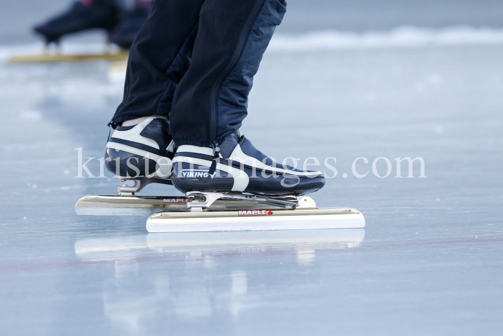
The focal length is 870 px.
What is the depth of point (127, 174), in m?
1.651
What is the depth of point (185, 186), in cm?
158.4
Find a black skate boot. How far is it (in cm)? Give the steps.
Location: (239, 170)
Edges: (173, 162), (324, 182)
Span in the image = √((324 - 173)² + (182 - 162)²) = 152 px
Actual span ≈ 27.8 cm
Depth = focal length · actual span / span in the image = 870 · 27.8 / 152 = 159.1 cm
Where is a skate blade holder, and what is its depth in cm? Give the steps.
Location: (248, 198)
Edges: (185, 196), (315, 202)
Span in the image = √((315 - 185)² + (202 - 196)²) = 130 px
Actual span ≈ 24.2 cm
Depth = focal length · actual span / span in the image = 870 · 24.2 / 130 = 162.0 cm
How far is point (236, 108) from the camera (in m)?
1.591
